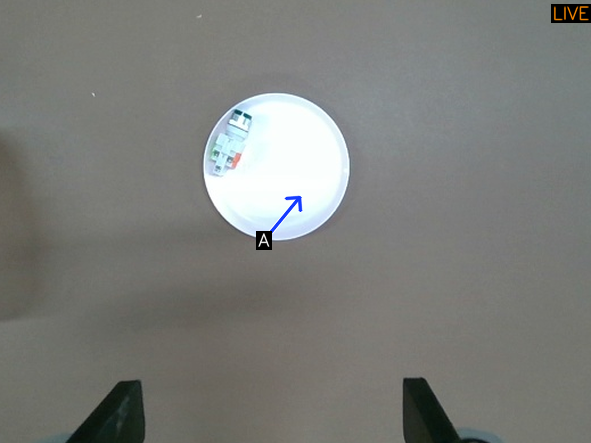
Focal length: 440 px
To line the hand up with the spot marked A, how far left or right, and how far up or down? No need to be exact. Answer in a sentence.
Shift 1 centimeter to the right and 5 centimeters up.

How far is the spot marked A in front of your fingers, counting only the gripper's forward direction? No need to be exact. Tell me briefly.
Looks like 42 centimeters.

